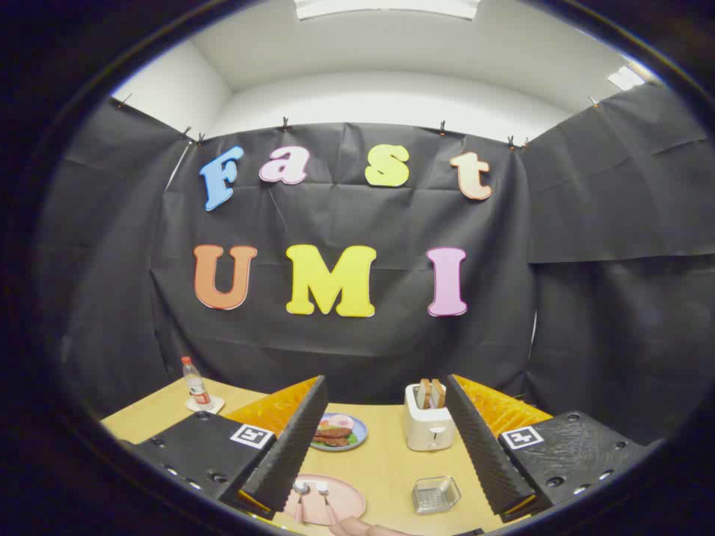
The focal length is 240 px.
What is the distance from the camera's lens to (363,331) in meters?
0.866

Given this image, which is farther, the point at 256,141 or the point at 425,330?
the point at 256,141

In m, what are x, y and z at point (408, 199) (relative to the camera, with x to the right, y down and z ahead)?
(0.200, -0.321, 0.930)

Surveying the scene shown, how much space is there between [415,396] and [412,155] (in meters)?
1.057

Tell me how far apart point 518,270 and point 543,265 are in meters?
0.119

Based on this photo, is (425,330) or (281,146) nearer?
(425,330)

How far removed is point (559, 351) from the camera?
0.600 meters

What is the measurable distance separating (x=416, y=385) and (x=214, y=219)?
1.111 metres

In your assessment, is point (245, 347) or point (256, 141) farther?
point (256, 141)

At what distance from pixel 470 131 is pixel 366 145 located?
53.3 cm

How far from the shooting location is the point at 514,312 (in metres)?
0.813

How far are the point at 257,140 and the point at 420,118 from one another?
824mm

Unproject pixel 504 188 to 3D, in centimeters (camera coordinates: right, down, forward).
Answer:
(63.2, -41.4, 86.0)

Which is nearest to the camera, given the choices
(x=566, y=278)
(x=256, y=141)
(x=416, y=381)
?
(x=566, y=278)

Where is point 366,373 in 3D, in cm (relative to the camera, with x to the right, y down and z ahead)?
(2.0, 46.3, 84.2)

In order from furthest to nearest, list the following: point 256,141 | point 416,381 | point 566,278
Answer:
point 256,141 → point 416,381 → point 566,278

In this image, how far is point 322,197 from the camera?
3.074ft

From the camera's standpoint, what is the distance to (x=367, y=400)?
0.827m

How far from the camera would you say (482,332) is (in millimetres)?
850

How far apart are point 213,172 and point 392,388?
4.633 feet

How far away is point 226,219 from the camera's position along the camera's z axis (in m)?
0.941

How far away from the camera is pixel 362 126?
3.117 ft

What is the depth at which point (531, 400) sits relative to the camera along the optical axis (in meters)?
0.674
